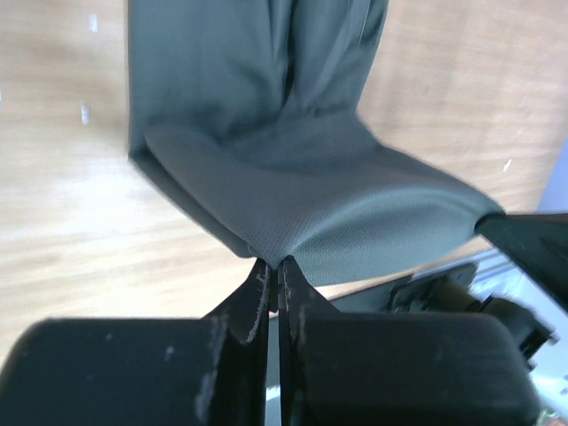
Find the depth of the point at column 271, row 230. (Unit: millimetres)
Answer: 142 mm
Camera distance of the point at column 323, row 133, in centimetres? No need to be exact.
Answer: 30 cm
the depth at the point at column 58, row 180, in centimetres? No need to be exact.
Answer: 23 cm
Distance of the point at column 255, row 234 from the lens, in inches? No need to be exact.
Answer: 6 in
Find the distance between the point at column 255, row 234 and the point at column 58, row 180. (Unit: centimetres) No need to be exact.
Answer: 16 cm
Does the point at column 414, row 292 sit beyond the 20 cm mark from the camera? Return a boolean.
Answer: True
